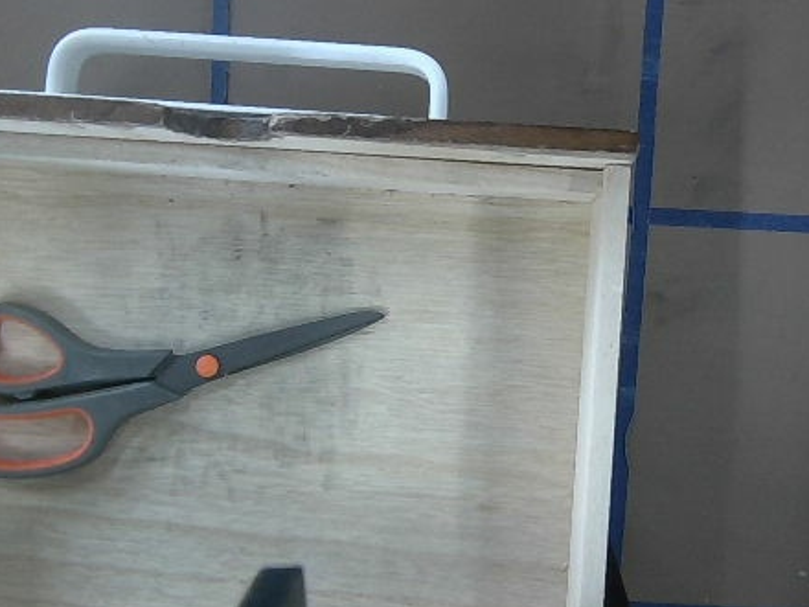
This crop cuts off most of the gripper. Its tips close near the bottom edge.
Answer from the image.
[request] The scissors within 40 cm of the fingers' ends? Return JSON.
[reply] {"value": true}
[request] Give me the in-plane correction for aiming the gripper at the white handle. Answer in cm. Return JSON. Positive means right and down.
[reply] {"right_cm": -18, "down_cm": -13}
[request] How far in the gripper's pointing direction does the white handle lie beyond the fingertips (cm)? Return JSON.
[reply] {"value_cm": 20}
